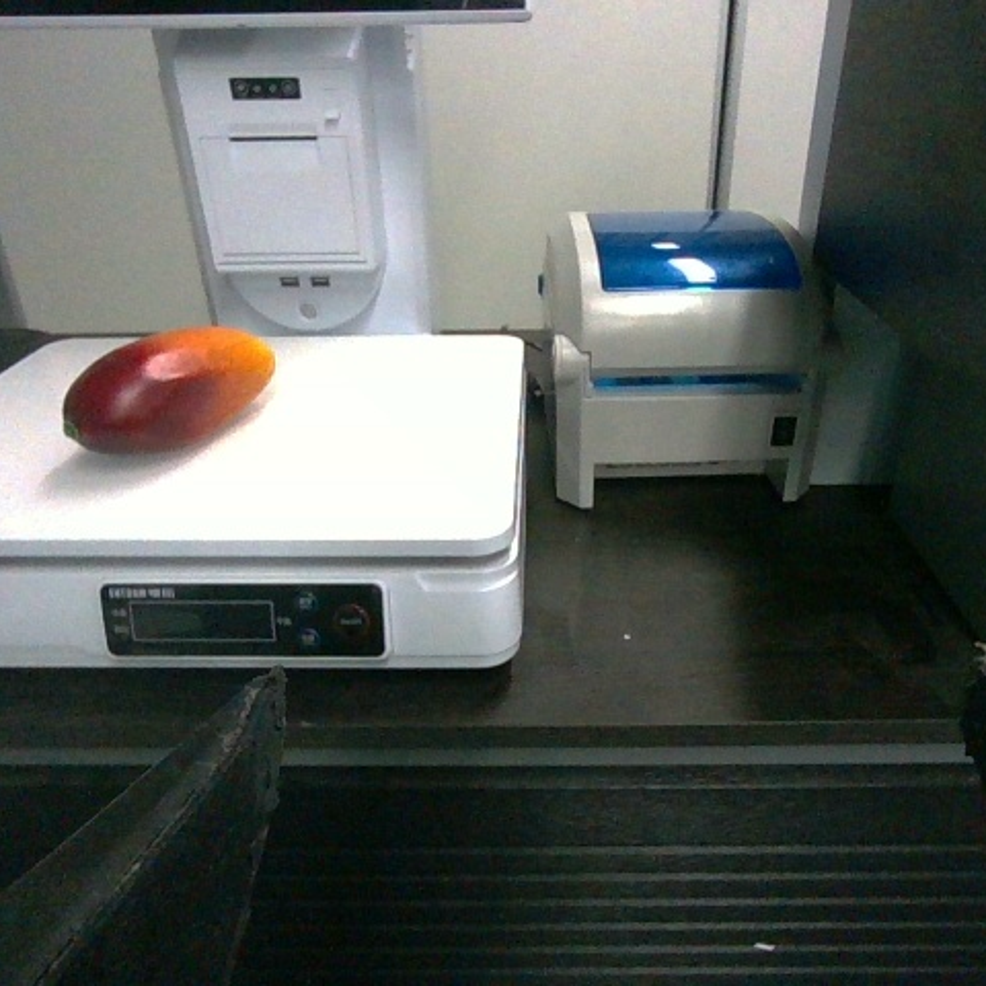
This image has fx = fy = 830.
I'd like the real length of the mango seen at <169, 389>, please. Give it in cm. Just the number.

11.4

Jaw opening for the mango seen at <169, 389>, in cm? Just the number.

6.0

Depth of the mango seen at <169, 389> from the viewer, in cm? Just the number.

41.6

